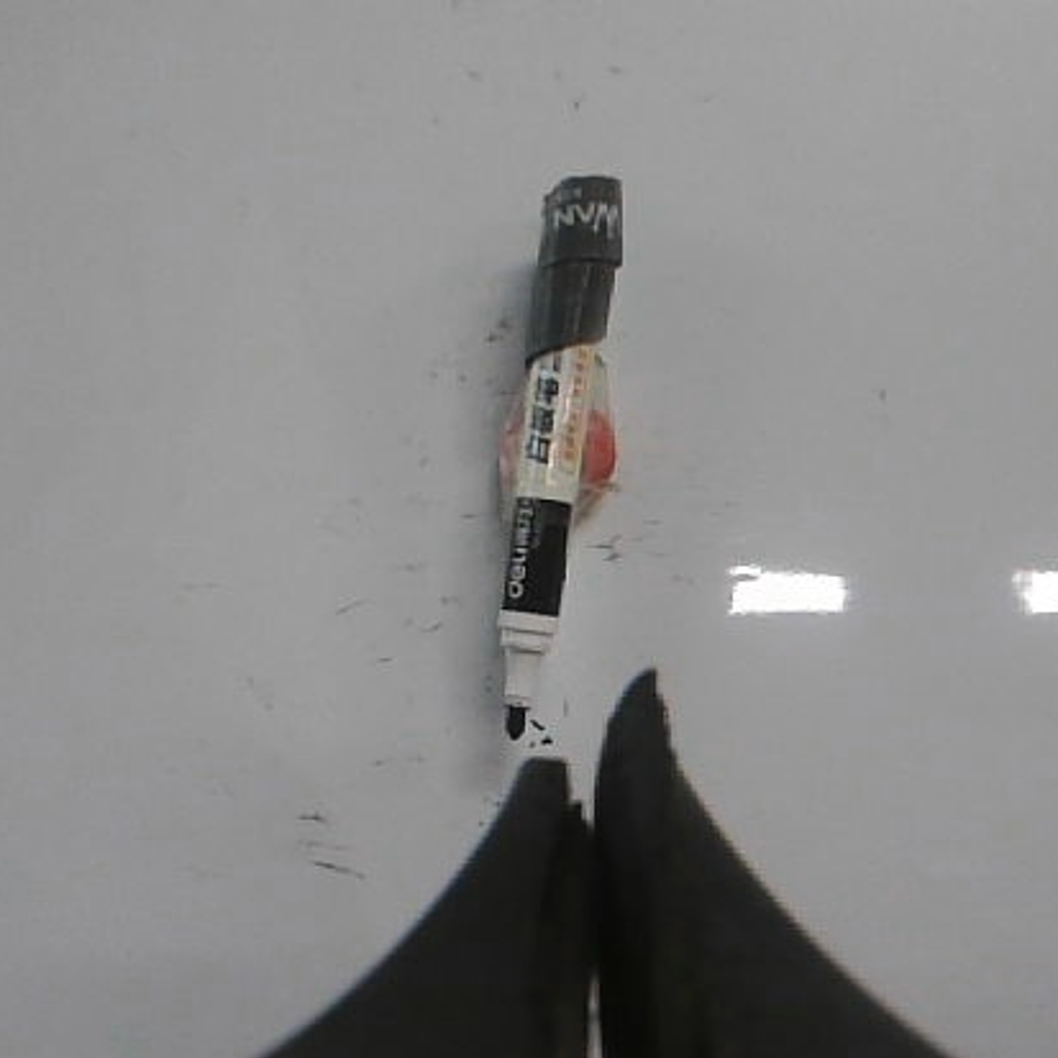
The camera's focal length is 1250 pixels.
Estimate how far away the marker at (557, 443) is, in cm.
31.4
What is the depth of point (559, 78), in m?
0.342
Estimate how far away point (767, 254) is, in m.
0.336
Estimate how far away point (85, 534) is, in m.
0.335
